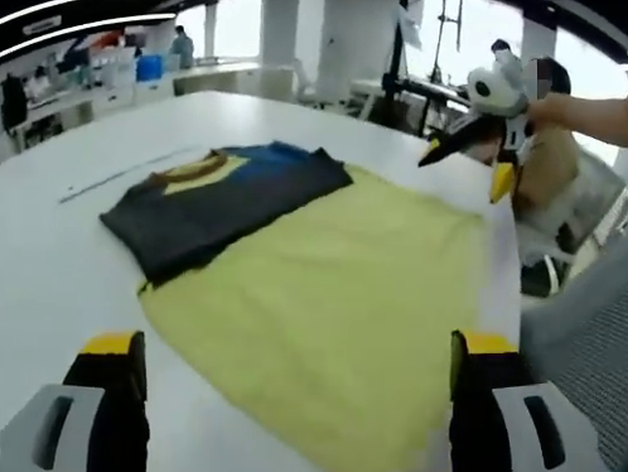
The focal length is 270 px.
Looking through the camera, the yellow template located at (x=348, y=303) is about 221 millimetres away.
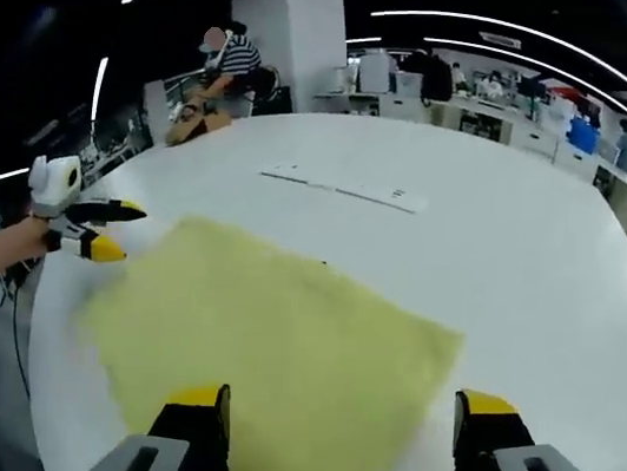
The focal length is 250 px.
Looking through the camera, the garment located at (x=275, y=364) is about 151 millimetres away.
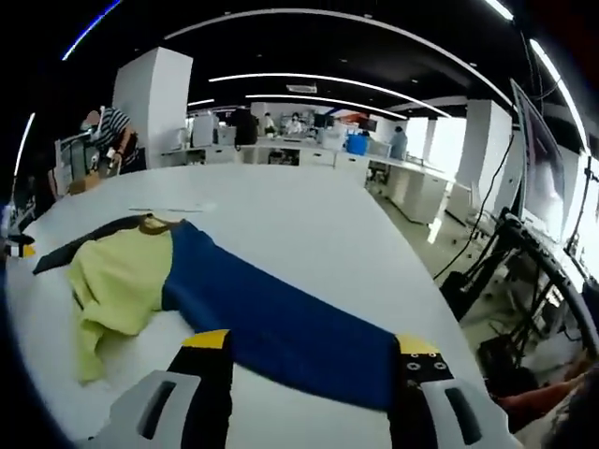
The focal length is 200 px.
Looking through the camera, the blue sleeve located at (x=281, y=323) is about 177 millimetres away.
